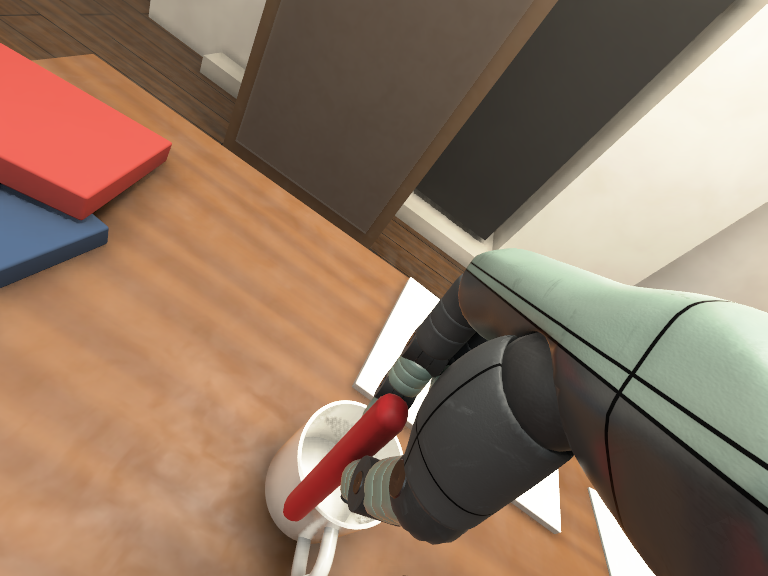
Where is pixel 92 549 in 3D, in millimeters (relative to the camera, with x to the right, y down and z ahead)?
(-196, 176, 250)

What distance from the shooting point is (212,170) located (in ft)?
1.748

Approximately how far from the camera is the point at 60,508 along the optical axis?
9.97 inches

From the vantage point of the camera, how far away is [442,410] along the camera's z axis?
98mm

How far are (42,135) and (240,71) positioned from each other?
1.428 meters

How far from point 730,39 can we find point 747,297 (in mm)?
1397

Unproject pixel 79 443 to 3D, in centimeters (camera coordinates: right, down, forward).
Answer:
(-22.9, 11.7, 27.9)

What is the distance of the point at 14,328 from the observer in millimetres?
299

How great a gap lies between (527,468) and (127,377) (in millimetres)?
348

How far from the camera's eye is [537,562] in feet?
1.408

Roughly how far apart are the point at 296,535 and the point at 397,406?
21.4 cm

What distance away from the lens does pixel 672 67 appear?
4.366ft

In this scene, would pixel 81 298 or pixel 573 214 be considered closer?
pixel 81 298

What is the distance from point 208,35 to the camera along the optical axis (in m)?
1.528

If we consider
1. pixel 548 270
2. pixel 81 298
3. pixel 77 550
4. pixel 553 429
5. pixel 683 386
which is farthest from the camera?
pixel 81 298

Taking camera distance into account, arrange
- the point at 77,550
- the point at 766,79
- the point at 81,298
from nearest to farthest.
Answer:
the point at 77,550
the point at 81,298
the point at 766,79

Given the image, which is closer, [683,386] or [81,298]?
[683,386]

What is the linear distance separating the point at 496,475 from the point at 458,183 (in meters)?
1.646

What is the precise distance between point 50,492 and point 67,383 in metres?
0.080

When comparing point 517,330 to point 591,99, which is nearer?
point 517,330

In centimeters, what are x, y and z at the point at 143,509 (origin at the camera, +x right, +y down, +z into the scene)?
(-17.9, 16.5, 27.5)

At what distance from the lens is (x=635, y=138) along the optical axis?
4.394 feet

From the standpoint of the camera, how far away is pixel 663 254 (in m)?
1.551
